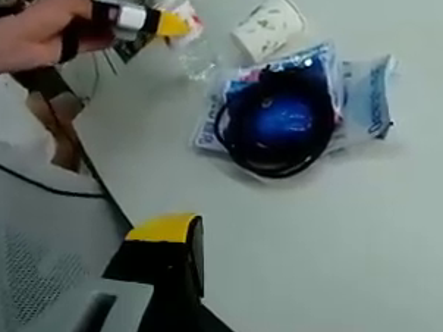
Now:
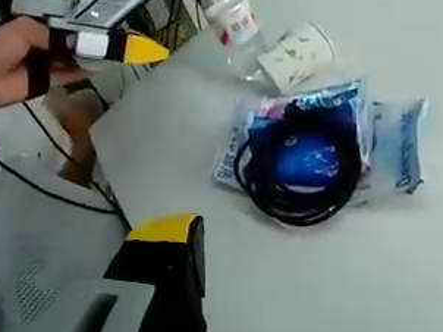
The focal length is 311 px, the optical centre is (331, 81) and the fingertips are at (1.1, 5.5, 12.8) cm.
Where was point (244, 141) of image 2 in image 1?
[222, 105]
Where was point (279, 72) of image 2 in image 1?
[252, 42]
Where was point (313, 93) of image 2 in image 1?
[285, 58]
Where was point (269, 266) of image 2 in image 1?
[252, 222]
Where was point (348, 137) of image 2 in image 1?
[320, 92]
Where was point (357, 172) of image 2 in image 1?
[331, 123]
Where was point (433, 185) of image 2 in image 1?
[404, 132]
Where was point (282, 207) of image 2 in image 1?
[260, 161]
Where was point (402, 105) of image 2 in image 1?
[370, 62]
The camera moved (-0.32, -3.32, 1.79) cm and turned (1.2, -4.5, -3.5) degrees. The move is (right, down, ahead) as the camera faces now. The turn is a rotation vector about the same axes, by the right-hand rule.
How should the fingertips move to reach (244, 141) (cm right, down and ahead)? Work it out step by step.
In image 1: (222, 105)
Lens distortion: small
Corrected for the turn = (222, 105) rotated by (-1.2, 4.5, 3.5) degrees = (247, 105)
Shift in y = 105 - 141 = -36 px
Pixels from centre = 105 - 81 = 24 px
Depth = (focal length · move down - pixels from centre · move ahead) / shift = (311 · (-3.32) - 24 · 1.79) / (-36) = (-1032.52 - 42.96) / (-36) = -1075.48 / (-36) = 29.9 cm
Right of the camera ≈ -8.8 cm
Down from the camera ≈ 6.0 cm
From the fingertips = (right, down, depth) - fingertips = (-8.8, 6.0, 29.9) - (1.1, 5.5, 12.8) = (-9.9, 0.5, 17.1) cm
Between the fingers? no
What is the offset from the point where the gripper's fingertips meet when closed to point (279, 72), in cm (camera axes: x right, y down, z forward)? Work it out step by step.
In image 1: (252, 42)
Lens distortion: small
Corrected for the turn = (252, 42) rotated by (-1.2, 4.5, 3.5) degrees = (280, 45)
Shift in y = 45 - 72 = -27 px
Pixels from centre = 45 - 81 = -36 px
Depth = (focal length · move down - pixels from centre · move ahead) / shift = (311 · (-3.32) - (-36) · 1.79) / (-27) = (-1032.52 - (-64.44)) / (-27) = -968.08 / (-27) = 35.9 cm
Right of the camera = (x - centre x) · depth / focal length = (279 - 331) · 35.9 / 311 = -6.0 cm
Down from the camera = (y - centre y) · depth / focal length = (72 - 81) · 35.9 / 311 = -1.0 cm
From the fingertips = (right, down, depth) - fingertips = (-6.0, -1.0, 35.9) - (1.1, 5.5, 12.8) = (-7.1, -6.5, 23.1) cm
Between the fingers? no
